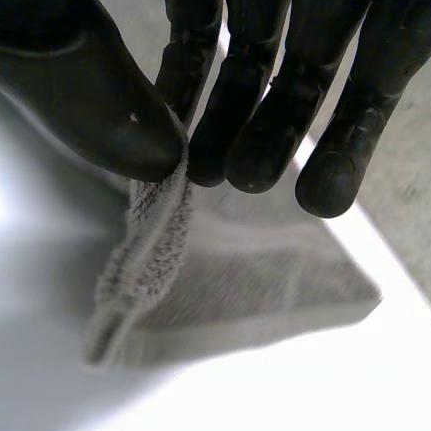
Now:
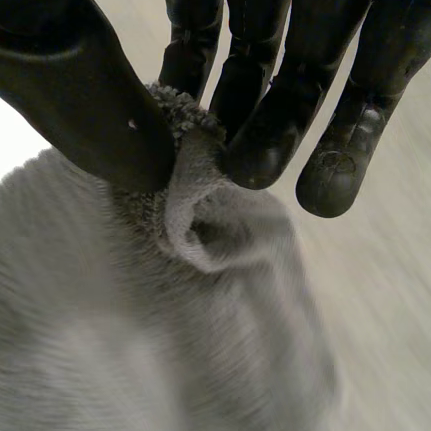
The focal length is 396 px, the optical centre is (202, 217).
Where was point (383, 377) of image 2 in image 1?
out of view
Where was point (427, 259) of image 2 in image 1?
out of view
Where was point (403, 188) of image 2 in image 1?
out of view
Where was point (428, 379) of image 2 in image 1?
out of view
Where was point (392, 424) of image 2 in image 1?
out of view
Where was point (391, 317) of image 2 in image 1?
out of view
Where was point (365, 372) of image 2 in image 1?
out of view
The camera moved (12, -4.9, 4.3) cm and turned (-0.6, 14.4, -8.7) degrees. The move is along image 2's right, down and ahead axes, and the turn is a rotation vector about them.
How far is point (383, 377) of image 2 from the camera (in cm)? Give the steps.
Match in image 1: out of view, so can't triangulate
Estimated depth ≈ 54.3 cm
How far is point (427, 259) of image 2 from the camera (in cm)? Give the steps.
Match in image 1: out of view, so can't triangulate
Estimated depth ≈ 52.3 cm
